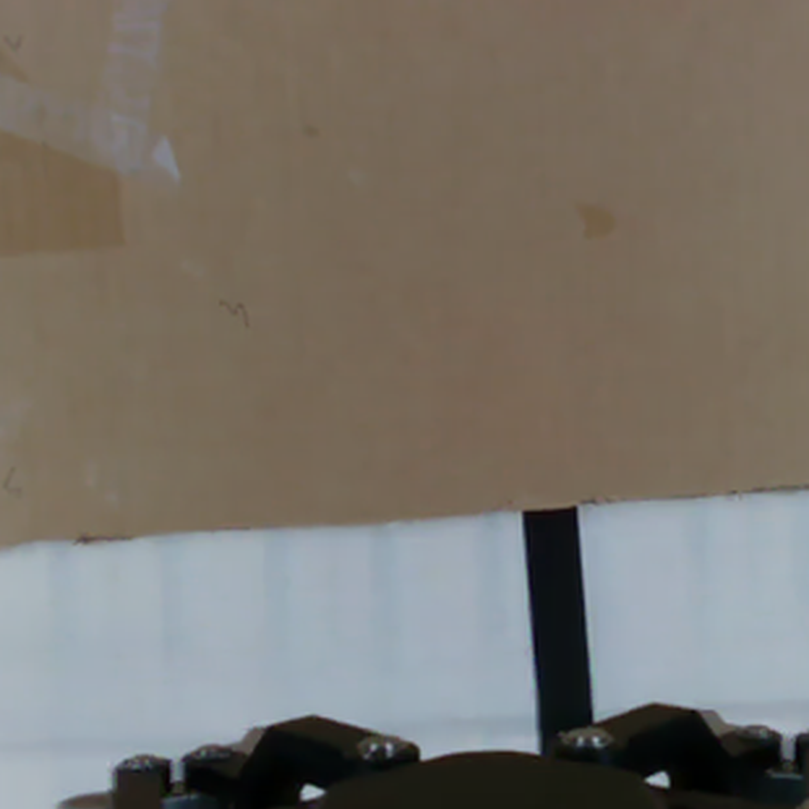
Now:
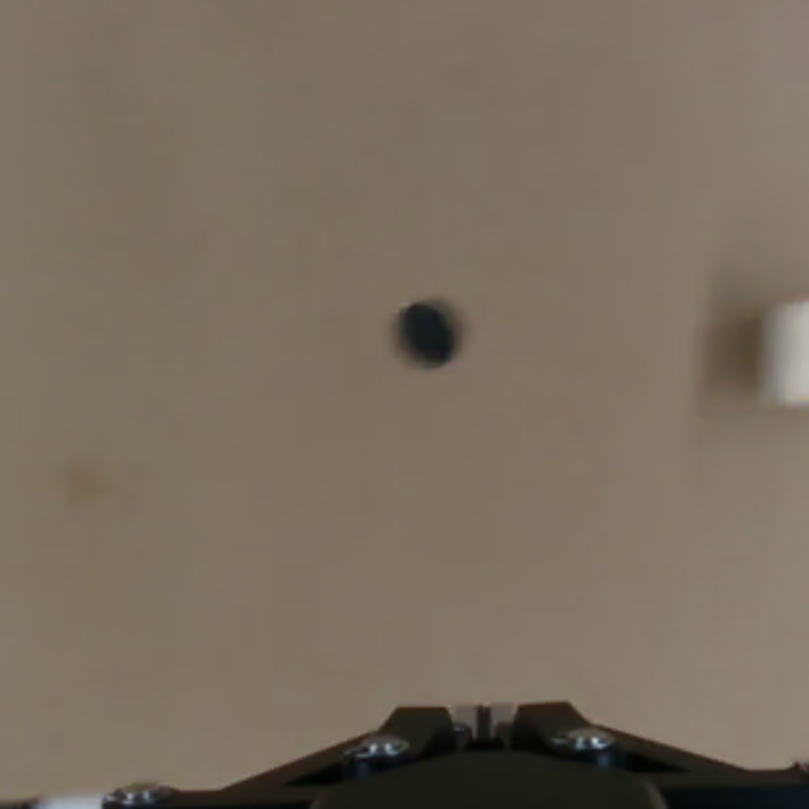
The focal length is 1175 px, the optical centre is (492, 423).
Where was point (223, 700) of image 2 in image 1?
[733, 407]
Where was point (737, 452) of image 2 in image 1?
out of view
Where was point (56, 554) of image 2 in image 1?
[576, 289]
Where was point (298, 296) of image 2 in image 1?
[770, 34]
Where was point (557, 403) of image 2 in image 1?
out of view
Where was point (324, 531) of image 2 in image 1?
out of view
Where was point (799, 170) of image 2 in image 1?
out of view
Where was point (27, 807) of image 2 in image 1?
[569, 519]
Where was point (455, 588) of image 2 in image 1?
out of view
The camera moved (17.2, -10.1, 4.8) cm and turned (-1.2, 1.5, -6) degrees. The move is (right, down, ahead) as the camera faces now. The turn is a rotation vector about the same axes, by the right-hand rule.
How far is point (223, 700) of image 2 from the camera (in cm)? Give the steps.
Same point in image 1: (733, 407)
Lens distortion: small
Corrected for the turn = (733, 407) rotated by (1.2, -1.5, 6) degrees = (703, 406)
Shift in x = 703 - 223 = 480 px
Pixels from centre = 703 - 492 = 211 px
Depth = (focal length * move right - pixels from centre * move ahead) / shift = (1175 * 17.2 - 211 * 4.8) / 480 = (20210 - 1012.8) / 480 = 19197.2 / 480 = 40.0 cm
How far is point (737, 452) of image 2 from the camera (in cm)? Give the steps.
Same point in image 1: out of view, so can't triangulate
Estimated depth ~ 40.1 cm
